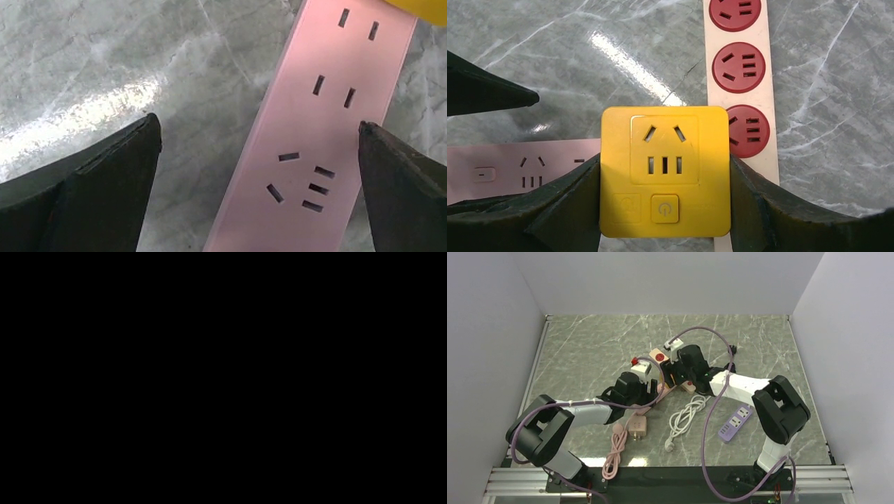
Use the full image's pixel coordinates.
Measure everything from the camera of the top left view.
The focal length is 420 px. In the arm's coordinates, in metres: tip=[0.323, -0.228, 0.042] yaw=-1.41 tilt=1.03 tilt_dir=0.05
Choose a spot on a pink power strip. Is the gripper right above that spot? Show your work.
Pink power strip: at (297, 225)
Where the gripper would land: (258, 128)
Offset right in the picture ≈ 0.014 m
Offset up in the picture ≈ -0.034 m
Picture right, in the arm's axes = (cos(yaw), sin(yaw)) = (cos(-1.41), sin(-1.41)) = (0.160, -0.987)
Picture up, in the arm's axes = (-sin(yaw), cos(yaw)) = (0.987, 0.160)
Move = offset right * picture right + offset up * picture up = 0.014 * (0.160, -0.987) + (-0.034) * (0.987, 0.160) = (-0.031, -0.019) m
New position = tip + move = (0.323, -0.228) + (-0.031, -0.019) = (0.292, -0.247) m
Length of the move = sqrt((-0.031)^2 + (-0.019)^2) = 0.036 m
Lined up (within 0.02 m)? 0.036 >= 0.02, so no
